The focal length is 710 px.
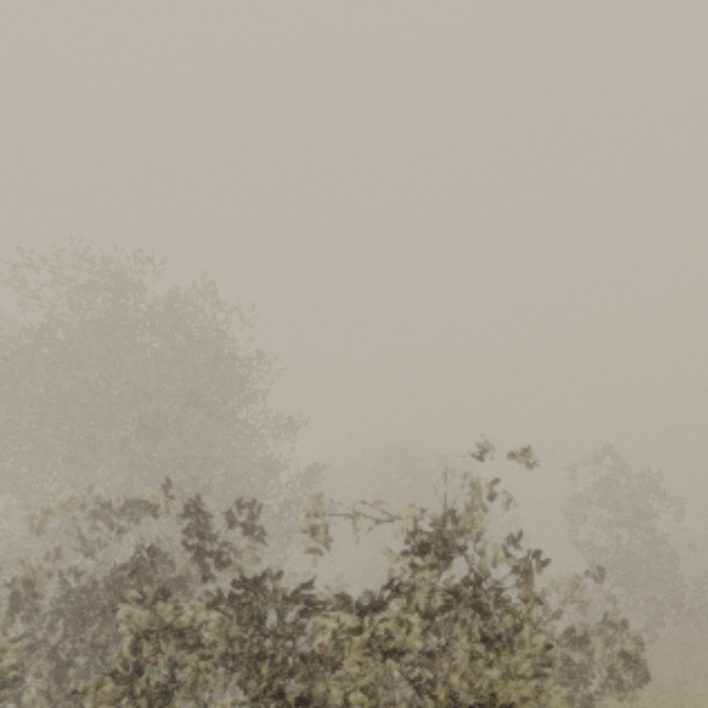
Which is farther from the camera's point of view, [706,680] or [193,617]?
[706,680]

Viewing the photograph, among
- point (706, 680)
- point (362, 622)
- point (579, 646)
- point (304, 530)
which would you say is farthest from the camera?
point (706, 680)

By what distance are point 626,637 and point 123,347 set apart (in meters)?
16.1

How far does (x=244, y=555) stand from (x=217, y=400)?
14217 mm

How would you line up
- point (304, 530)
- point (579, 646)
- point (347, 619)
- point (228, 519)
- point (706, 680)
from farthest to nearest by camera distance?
point (706, 680), point (579, 646), point (228, 519), point (304, 530), point (347, 619)

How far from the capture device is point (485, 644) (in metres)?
6.64

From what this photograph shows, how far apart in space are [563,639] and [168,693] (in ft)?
22.4

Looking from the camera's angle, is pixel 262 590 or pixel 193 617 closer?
pixel 193 617

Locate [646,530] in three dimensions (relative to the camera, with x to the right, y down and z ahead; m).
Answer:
(10.38, 6.37, 25.53)

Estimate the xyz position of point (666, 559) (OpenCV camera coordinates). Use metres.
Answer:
(11.64, 7.77, 26.75)

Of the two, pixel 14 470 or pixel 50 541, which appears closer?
pixel 50 541

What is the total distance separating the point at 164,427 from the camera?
19832mm

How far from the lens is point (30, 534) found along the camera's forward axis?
882 inches

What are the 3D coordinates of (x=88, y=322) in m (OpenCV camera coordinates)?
(-7.77, -0.84, 20.70)

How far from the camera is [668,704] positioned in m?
16.9

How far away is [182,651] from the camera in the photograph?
21.7 ft

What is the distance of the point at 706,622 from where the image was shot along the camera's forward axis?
27.5m

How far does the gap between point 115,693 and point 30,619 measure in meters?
3.20

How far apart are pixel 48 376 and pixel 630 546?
21428 millimetres

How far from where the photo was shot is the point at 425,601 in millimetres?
6528

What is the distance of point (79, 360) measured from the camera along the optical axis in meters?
19.7

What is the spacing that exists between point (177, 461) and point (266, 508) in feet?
11.7

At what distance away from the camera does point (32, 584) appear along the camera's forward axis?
9.34 meters
